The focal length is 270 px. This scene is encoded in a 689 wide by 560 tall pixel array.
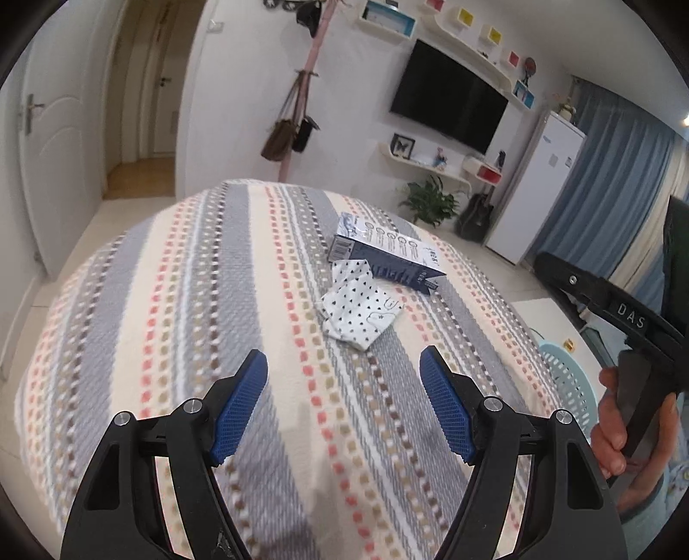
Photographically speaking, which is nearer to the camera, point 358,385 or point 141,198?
point 358,385

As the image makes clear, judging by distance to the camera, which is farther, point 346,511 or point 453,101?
point 453,101

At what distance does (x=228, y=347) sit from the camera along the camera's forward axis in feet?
0.611

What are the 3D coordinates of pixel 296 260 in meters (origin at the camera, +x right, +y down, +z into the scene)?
(-0.052, -0.026, 0.281)

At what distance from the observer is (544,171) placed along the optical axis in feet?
6.135

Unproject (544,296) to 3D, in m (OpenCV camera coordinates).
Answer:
(2.097, 0.114, 2.217)

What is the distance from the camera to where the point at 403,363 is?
0.227m

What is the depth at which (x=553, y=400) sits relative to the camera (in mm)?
235

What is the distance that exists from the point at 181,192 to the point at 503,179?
2987 millimetres

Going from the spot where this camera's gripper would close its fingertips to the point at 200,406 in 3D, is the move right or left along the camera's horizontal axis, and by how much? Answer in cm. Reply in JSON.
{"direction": "left", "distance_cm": 4.6}

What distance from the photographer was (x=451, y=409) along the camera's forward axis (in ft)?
0.259

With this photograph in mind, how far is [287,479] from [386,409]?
0.305ft

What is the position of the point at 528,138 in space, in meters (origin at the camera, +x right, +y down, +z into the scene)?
(1.973, -1.578, 2.017)

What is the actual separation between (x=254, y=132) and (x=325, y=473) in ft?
5.835

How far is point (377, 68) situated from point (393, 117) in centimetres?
39.8

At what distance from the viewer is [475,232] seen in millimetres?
2542

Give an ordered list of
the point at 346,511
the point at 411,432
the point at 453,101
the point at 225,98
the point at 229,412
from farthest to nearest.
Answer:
the point at 453,101
the point at 225,98
the point at 411,432
the point at 346,511
the point at 229,412

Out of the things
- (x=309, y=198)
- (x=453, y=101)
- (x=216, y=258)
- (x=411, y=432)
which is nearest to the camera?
(x=411, y=432)

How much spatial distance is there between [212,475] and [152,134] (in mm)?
3502

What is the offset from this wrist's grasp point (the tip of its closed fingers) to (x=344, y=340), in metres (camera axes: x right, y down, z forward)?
(0.000, 0.013, 0.096)

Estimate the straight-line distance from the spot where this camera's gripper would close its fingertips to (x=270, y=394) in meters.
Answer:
0.079

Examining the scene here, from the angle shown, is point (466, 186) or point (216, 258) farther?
point (466, 186)

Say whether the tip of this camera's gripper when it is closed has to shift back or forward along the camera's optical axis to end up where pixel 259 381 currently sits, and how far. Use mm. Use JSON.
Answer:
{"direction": "back", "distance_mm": 26}

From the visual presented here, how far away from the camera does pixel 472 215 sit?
7.960 feet

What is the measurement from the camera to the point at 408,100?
1.490m

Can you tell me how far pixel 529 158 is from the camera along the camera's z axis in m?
1.919

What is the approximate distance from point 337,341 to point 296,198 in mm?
242
